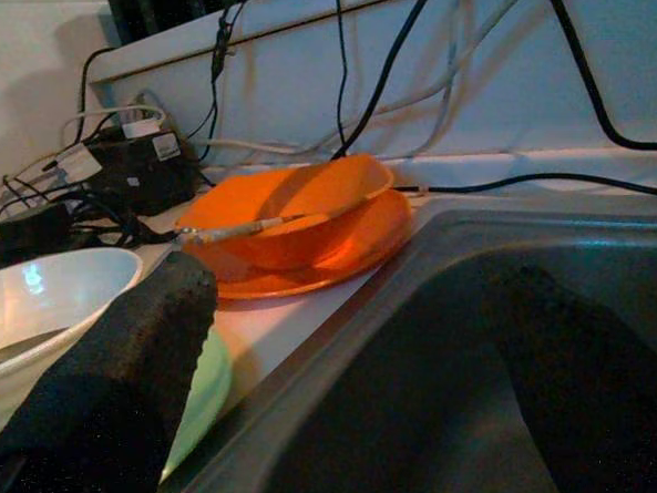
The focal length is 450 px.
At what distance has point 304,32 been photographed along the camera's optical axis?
48.3 cm

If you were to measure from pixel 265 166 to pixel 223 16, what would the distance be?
0.615ft

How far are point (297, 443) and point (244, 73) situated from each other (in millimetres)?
478

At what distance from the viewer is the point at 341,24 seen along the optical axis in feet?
1.458

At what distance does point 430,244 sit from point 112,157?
1.603 ft

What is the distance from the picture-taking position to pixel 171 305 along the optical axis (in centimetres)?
7.7

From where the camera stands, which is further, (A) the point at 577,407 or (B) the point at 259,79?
(B) the point at 259,79

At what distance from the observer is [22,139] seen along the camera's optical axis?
702 millimetres

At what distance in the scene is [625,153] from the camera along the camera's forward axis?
14.88 inches

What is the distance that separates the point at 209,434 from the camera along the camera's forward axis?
0.726ft

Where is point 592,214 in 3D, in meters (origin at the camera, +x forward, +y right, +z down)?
(0.359, 0.213, -0.026)

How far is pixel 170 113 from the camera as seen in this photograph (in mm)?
694

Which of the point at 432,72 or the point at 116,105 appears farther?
the point at 116,105

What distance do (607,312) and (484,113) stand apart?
0.390 metres

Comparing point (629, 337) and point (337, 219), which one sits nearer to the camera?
point (629, 337)

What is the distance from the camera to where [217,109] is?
0.622 m

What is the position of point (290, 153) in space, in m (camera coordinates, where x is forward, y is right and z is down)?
(0.560, -0.048, -0.118)
